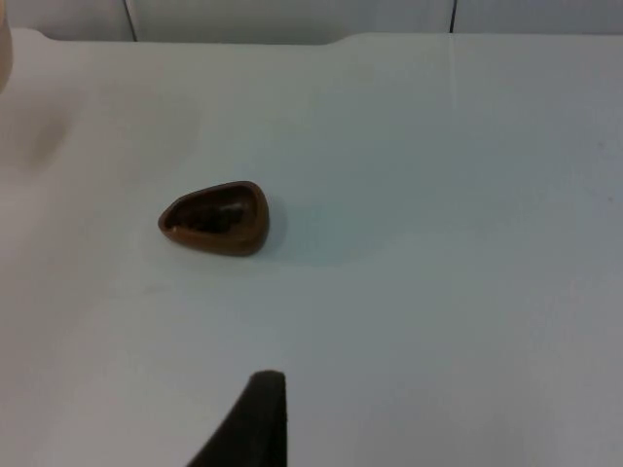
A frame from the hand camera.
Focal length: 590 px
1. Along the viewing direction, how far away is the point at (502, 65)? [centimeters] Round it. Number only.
68
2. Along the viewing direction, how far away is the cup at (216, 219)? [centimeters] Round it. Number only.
51
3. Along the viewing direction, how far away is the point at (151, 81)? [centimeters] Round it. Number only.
68
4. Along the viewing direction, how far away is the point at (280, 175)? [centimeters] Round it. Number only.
57
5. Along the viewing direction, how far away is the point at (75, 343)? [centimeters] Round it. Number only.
46
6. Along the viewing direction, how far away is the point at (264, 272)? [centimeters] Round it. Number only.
50
